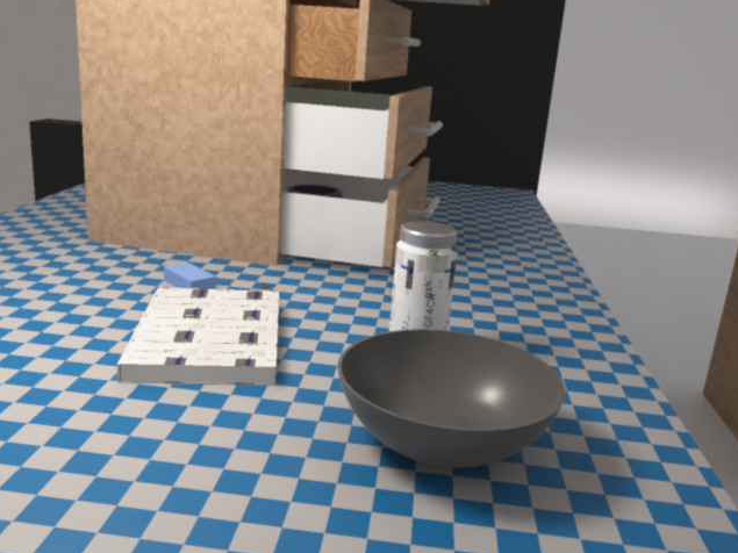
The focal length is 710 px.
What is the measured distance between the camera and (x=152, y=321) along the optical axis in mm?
718

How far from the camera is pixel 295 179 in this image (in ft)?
4.325

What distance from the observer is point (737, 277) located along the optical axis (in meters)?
2.414

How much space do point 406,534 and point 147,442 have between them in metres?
0.215

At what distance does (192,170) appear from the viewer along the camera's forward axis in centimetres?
97.0

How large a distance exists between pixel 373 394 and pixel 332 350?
0.452 feet

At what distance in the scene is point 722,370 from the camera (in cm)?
245.7

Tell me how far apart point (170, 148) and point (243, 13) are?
20.8 centimetres

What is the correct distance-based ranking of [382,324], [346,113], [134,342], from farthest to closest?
[346,113]
[382,324]
[134,342]

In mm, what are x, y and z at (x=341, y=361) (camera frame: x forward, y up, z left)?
(563, -68, 22)

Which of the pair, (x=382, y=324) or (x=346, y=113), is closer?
(x=382, y=324)

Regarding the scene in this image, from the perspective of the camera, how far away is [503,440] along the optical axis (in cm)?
48.6

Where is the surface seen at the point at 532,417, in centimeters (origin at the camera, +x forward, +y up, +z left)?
(56.9, -11.4, -13.2)

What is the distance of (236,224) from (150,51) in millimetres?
254

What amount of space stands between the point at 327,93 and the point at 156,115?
0.386 metres

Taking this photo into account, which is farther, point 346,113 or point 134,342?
point 346,113

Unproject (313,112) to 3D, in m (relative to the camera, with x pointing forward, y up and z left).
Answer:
(0.934, 0.218, 0.074)

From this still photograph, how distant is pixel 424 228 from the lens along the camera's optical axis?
69.4 centimetres

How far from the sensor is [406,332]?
63.6cm

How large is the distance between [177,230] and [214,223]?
59mm

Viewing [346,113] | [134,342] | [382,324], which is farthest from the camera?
[346,113]

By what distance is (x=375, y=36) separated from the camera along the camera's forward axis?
0.942m
